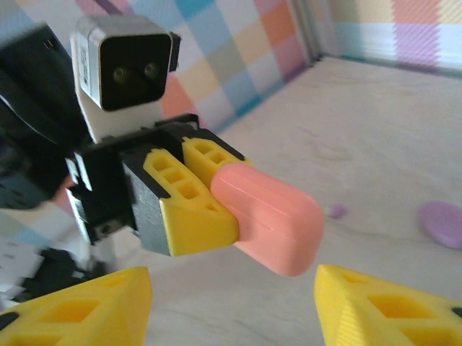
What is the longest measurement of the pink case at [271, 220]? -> 0.055 meters
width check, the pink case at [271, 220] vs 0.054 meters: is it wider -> no
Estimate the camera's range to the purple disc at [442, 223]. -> 0.319 meters
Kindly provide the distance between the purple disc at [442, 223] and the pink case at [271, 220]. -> 0.302 meters
